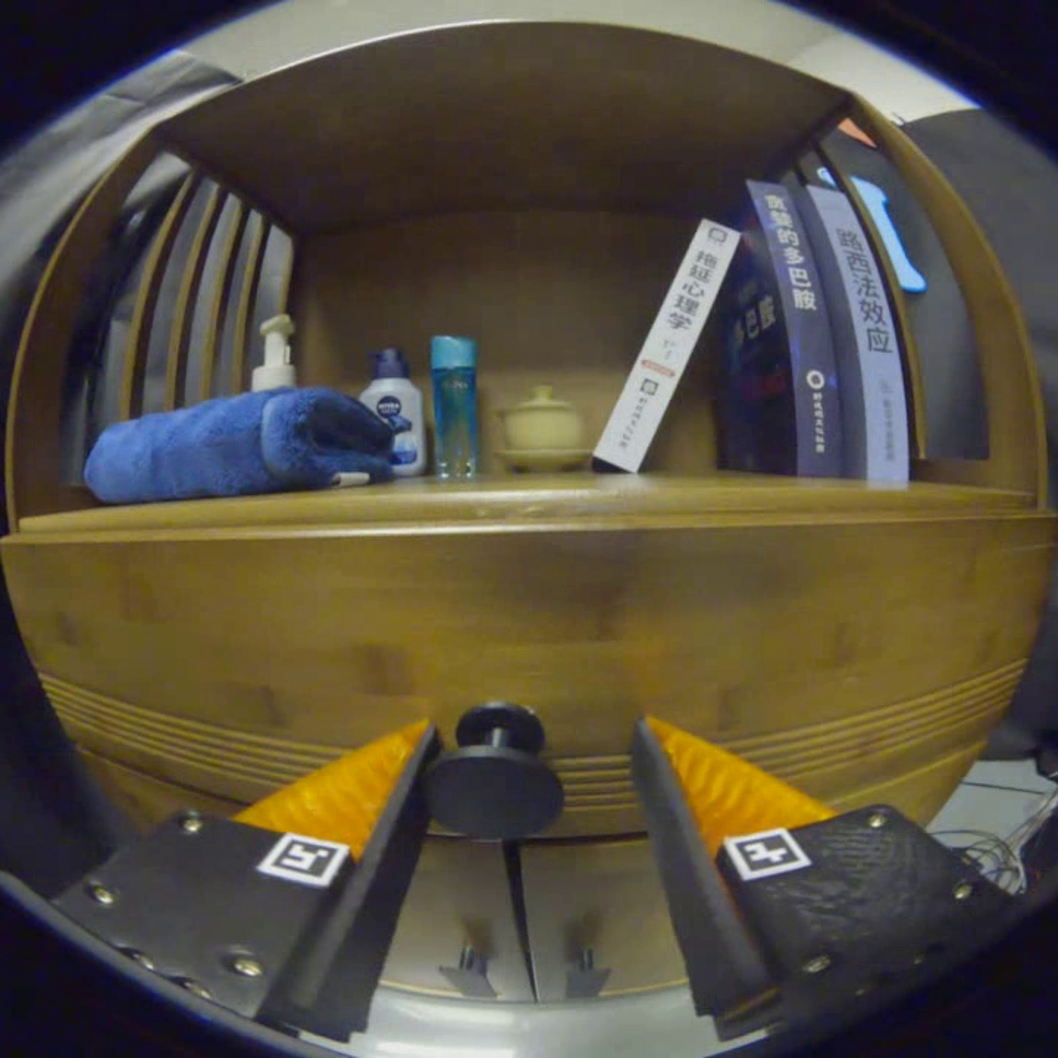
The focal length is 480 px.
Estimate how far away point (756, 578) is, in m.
0.138
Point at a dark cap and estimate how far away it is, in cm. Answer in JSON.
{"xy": [388, 365], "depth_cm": 40.6}
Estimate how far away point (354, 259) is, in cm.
43.7
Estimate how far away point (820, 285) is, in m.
0.240
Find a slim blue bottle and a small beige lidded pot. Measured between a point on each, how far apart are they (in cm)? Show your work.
Slim blue bottle: at (454, 404), depth ~ 40.2 cm
Small beige lidded pot: at (544, 426), depth ~ 37.9 cm
Gap across the image ~ 8.5 cm
Depth gap = 40.2 - 37.9 = 2.3 cm
Total distance = sqrt(gap across the image**2 + depth gap**2) = sqrt(8.5**2 + 2.3**2) = 8.8 cm
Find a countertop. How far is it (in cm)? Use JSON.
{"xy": [529, 506], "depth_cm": 14.1}
